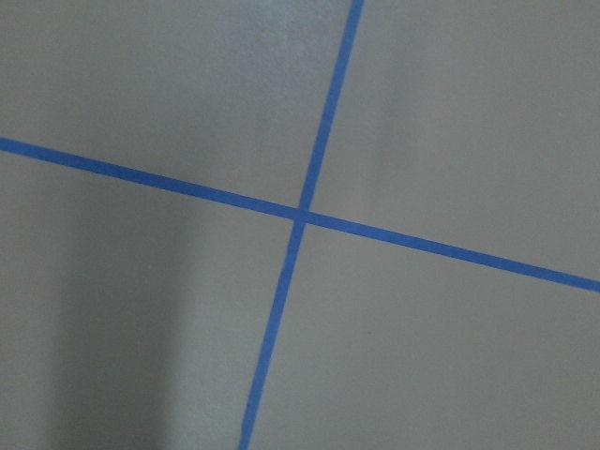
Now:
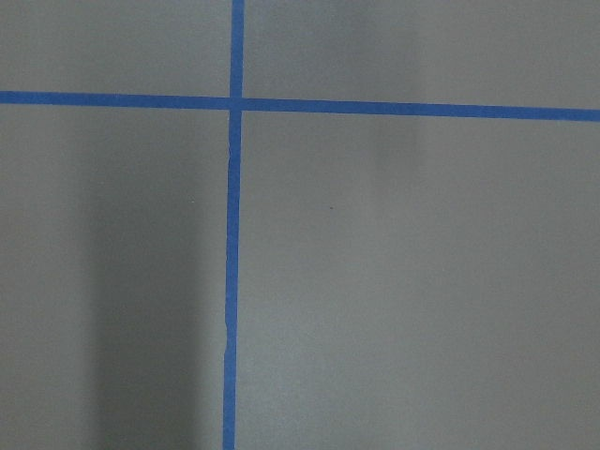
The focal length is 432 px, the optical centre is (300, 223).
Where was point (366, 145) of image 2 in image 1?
[414, 279]
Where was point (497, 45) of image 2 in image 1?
[550, 211]
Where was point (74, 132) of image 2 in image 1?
[133, 209]
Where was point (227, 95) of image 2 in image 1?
[293, 205]
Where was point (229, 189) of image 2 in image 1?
[275, 297]
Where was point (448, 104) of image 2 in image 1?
[497, 256]
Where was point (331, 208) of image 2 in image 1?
[369, 333]
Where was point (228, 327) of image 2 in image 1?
[244, 434]
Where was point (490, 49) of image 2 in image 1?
[544, 213]
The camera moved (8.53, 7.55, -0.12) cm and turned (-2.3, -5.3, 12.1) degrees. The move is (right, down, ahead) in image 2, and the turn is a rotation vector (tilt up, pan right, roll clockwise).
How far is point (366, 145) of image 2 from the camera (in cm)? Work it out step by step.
In image 1: (414, 279)
Lens distortion: small
With the camera's turn undone = (414, 279) rotated by (2.3, 5.3, -12.1) degrees = (465, 233)
Shift in x = 465 - 366 = 99 px
Pixels from centre = 465 - 300 = 165 px
Depth = (focal length * move right - pixels from centre * move ahead) / shift = (432 * 8.53 - 165 * (-0.12)) / 99 = (3684.96 - (-19.8)) / 99 = 3704.76 / 99 = 37.4 cm
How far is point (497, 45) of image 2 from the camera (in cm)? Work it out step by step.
In image 1: (550, 211)
Lens distortion: small
With the camera's turn undone = (550, 211) rotated by (2.3, 5.3, -12.1) degrees = (597, 132)
Shift in x = 597 - 497 = 100 px
Pixels from centre = 597 - 300 = 297 px
Depth = (focal length * move right - pixels from centre * move ahead) / shift = (432 * 8.53 - 297 * (-0.12)) / 100 = (3684.96 - (-35.64)) / 100 = 3720.6 / 100 = 37.2 cm
